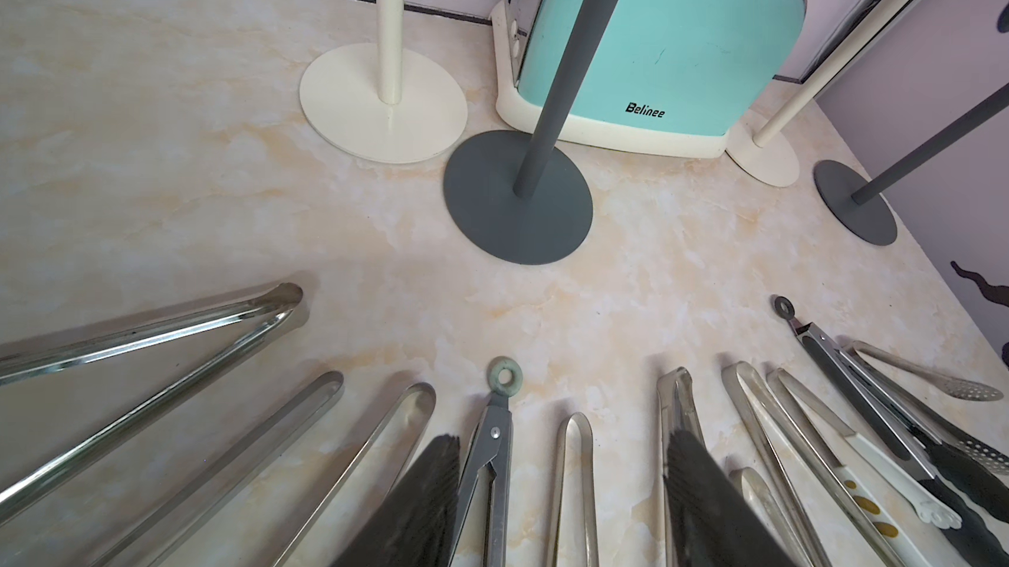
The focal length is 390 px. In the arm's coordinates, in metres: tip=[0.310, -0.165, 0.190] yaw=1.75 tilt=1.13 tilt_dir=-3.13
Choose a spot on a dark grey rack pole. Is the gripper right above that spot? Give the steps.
Dark grey rack pole: at (580, 48)
Spot straight below the gripper: (456, 505)
Error right in the picture ≈ 0.022 m
Error up in the picture ≈ 0.218 m
Picture right, in the arm's axes = (cos(yaw), sin(yaw)) = (cos(1.75), sin(1.75)) = (-0.178, 0.984)
Picture up, in the arm's axes = (-sin(yaw), cos(yaw)) = (-0.984, -0.178)
Move = error right * picture right + error up * picture up = 0.022 * (-0.178, 0.984) + 0.218 * (-0.984, -0.178) = (-0.218, -0.017) m
Goal = tip + move = (0.310, -0.165) + (-0.218, -0.017) = (0.092, -0.182) m
Distance to move = sqrt((-0.218)^2 + (-0.017)^2) = 0.219 m
Lined up (within 0.02 m)? 0.219 >= 0.02, so no
